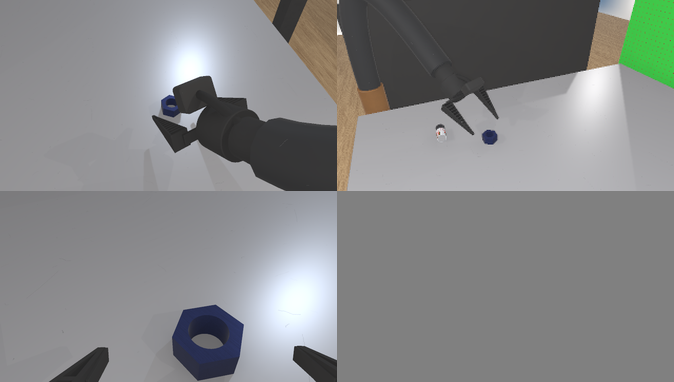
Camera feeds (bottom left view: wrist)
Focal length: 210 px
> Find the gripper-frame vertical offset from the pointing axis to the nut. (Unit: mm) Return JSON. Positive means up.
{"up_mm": -8}
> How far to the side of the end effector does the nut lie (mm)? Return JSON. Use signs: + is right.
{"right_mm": 4}
